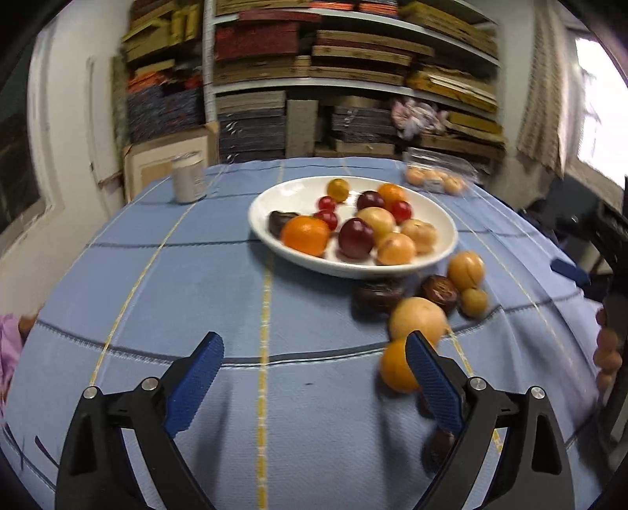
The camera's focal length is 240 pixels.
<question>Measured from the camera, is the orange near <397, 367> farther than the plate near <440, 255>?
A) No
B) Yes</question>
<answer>A) No</answer>
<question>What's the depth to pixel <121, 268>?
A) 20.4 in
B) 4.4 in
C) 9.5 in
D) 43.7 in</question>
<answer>C) 9.5 in</answer>
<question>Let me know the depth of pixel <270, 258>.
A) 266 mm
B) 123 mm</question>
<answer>A) 266 mm</answer>
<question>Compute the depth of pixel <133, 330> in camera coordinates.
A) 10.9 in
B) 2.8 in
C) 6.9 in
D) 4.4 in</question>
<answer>C) 6.9 in</answer>
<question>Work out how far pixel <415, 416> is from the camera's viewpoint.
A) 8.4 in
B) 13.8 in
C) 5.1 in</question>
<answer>C) 5.1 in</answer>
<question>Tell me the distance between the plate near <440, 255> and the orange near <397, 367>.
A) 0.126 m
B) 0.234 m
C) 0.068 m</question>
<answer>A) 0.126 m</answer>
